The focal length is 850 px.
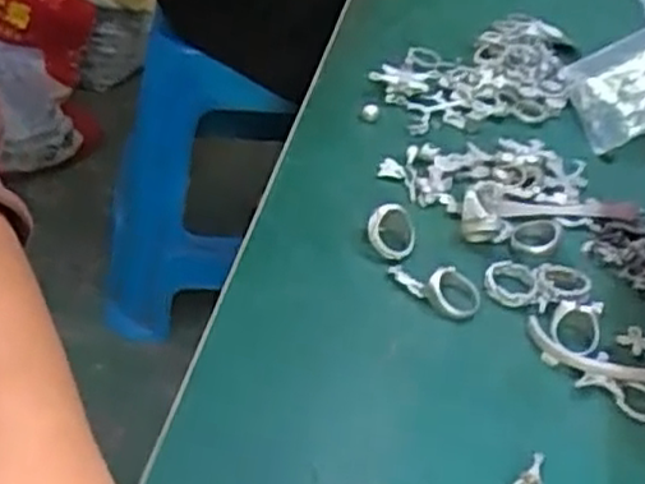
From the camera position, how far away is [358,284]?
15.55 inches

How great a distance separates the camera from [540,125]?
519 mm

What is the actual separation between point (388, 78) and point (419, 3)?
0.526 feet

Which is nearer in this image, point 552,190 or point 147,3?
point 552,190

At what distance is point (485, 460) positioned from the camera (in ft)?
1.070

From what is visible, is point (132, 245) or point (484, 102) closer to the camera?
point (484, 102)

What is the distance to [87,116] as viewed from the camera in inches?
66.43

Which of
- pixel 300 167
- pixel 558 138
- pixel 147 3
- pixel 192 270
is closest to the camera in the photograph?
pixel 300 167

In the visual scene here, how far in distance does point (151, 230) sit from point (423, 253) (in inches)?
34.67

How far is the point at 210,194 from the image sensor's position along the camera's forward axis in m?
1.502

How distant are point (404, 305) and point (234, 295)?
0.076 meters

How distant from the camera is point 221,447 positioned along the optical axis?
12.44 inches

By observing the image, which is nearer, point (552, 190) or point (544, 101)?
point (552, 190)

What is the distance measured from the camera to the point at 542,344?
1.222 ft

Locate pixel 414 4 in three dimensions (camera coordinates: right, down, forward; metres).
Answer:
(0.069, -0.180, 0.648)

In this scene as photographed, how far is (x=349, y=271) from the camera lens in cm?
40.1

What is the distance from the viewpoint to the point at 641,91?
52.3 cm

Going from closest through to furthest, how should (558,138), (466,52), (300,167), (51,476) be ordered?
(51,476) → (300,167) → (558,138) → (466,52)

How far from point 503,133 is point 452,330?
17.0 cm

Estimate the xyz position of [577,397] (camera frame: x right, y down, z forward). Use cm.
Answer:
(10.4, 6.4, 35.9)

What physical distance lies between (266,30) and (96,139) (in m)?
0.916

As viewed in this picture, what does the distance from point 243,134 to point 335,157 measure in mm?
973

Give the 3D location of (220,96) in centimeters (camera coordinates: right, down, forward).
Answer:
(-13.5, -19.2, 111.2)
